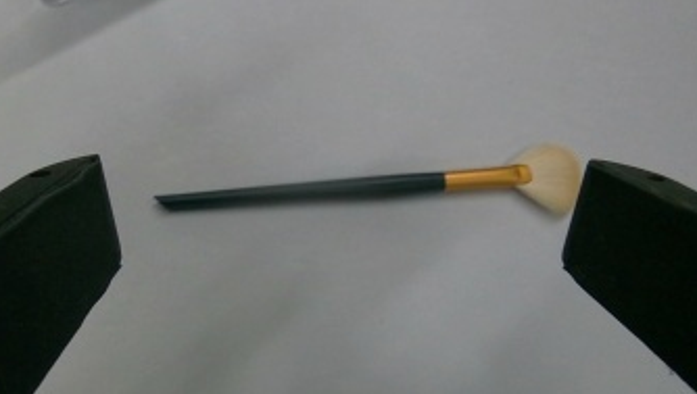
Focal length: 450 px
* **the brush at (343, 186) or the point at (516, 88) in front:** The brush at (343, 186)
* **the point at (362, 23) distance to camera:** 21.3 centimetres
* **camera depth of the point at (90, 299):** 7.5 centimetres
* **range to the point at (558, 76):** 21.3 centimetres
* **the point at (664, 161) depth:** 20.1 centimetres
* **the point at (433, 76) compared to the point at (618, 238), nearer:** The point at (618, 238)
* **the brush at (343, 186) → the point at (433, 76) length:** 7.0 centimetres
* **real distance the point at (664, 161) to the point at (618, 238):** 15.0 centimetres
